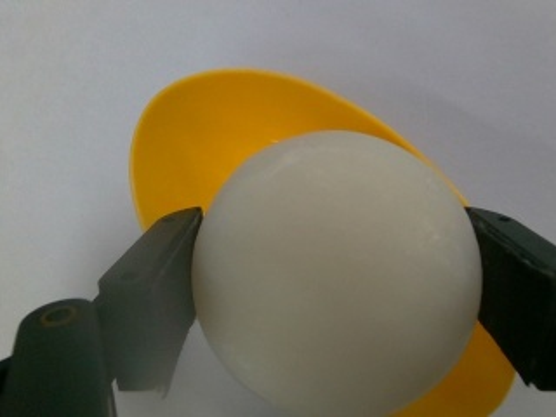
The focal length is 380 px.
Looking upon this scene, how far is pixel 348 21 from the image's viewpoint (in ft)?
0.548

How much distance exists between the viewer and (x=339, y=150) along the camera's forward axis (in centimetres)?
8.0

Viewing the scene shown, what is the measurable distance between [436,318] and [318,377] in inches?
1.08

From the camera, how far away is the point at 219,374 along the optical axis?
171 mm

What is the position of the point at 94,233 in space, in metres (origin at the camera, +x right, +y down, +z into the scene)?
(-0.091, 0.013, 0.192)

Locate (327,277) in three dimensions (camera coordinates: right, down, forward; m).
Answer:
(0.010, 0.014, 0.077)

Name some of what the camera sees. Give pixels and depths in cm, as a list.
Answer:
- white ball [334, 278]: 7.6 cm
- yellow-orange bowl [209, 131]: 14.2 cm

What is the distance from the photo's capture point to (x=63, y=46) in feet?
0.672

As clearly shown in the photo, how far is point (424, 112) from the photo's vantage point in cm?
15.6

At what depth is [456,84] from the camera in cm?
15.4

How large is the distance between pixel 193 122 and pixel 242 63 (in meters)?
0.057

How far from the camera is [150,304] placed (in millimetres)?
68

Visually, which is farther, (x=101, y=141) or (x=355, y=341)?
(x=101, y=141)

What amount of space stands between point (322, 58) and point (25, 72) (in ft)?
0.530

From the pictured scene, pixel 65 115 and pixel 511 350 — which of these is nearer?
pixel 511 350

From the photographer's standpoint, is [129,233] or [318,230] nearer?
[318,230]

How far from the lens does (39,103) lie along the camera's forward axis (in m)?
0.206

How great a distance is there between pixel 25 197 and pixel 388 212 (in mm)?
202
